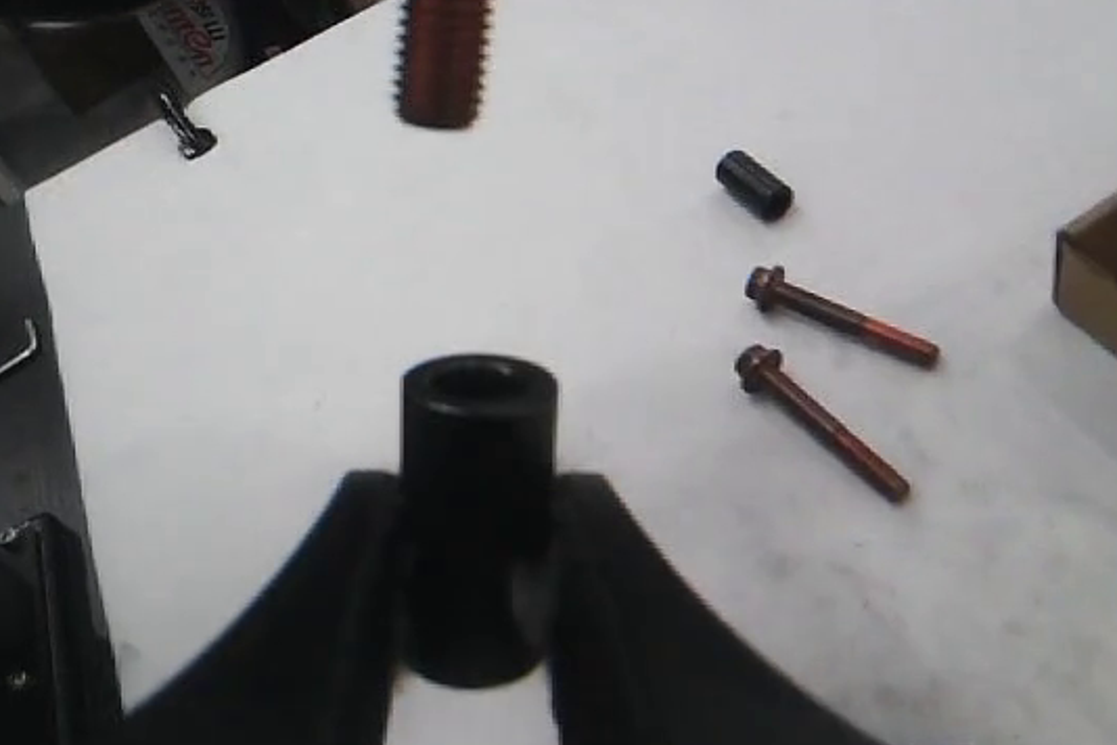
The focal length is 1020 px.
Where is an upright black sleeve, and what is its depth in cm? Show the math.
Location: (480, 436)
Opposite edges: (472, 687), (480, 355)
Size in the image = √((480 − 472)² + (687 − 355)²) = 332 px
Physical size ≈ 3.6 cm
Depth = focal length × physical size ÷ size in the image = 1020 × 3.6 ÷ 332 = 11.1 cm
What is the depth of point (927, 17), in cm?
50.7
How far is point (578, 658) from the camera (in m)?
0.096
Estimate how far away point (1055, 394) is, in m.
0.361
